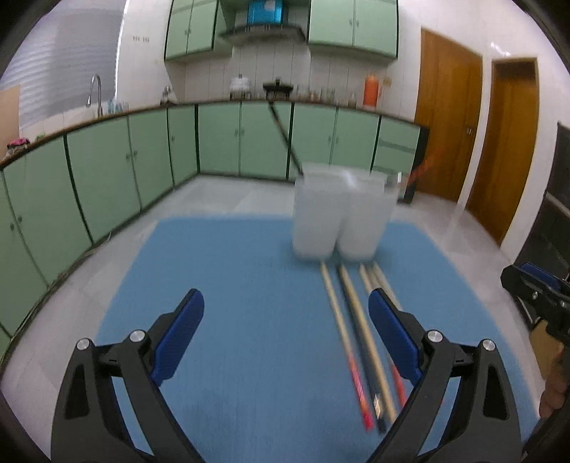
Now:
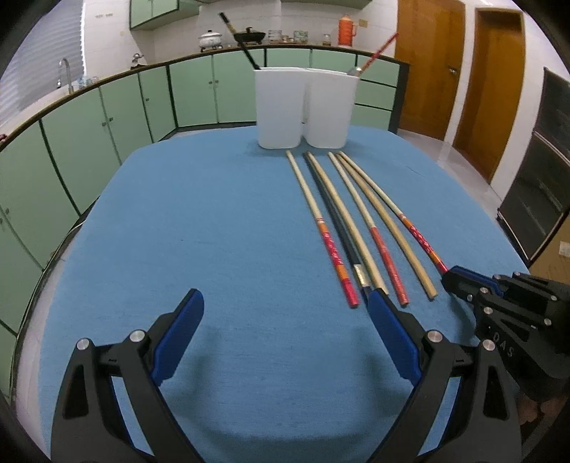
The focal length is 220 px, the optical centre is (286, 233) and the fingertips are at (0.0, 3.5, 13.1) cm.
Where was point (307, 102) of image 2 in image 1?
[343, 219]
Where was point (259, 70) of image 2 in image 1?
[303, 178]
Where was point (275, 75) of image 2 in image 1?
[320, 193]
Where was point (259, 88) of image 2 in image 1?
[302, 202]
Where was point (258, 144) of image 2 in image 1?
[293, 250]
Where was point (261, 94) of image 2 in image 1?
[303, 209]
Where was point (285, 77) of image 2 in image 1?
[329, 196]
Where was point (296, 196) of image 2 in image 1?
[328, 320]
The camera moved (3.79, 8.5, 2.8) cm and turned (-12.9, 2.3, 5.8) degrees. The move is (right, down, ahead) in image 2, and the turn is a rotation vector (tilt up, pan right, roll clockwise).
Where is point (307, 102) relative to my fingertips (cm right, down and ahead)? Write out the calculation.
In image 1: (343, 219)
Lens distortion: too large to triangulate
Depth by eye ≈ 26.7 cm
Right of the camera ≈ 2.9 cm
Down from the camera ≈ -18.4 cm
Offset = (right, down, depth) − fingertips = (2.9, -18.4, 26.7) − (0.0, 3.5, 13.1) = (2.9, -21.9, 13.6) cm
Between the fingers? no
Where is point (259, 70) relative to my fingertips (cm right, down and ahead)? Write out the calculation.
In image 1: (303, 178)
Lens distortion: too large to triangulate
Depth by eye ≈ 22.0 cm
Right of the camera ≈ -3.5 cm
Down from the camera ≈ -20.6 cm
Offset = (right, down, depth) − fingertips = (-3.5, -20.6, 22.0) − (0.0, 3.5, 13.1) = (-3.5, -24.1, 8.9) cm
Between the fingers? no
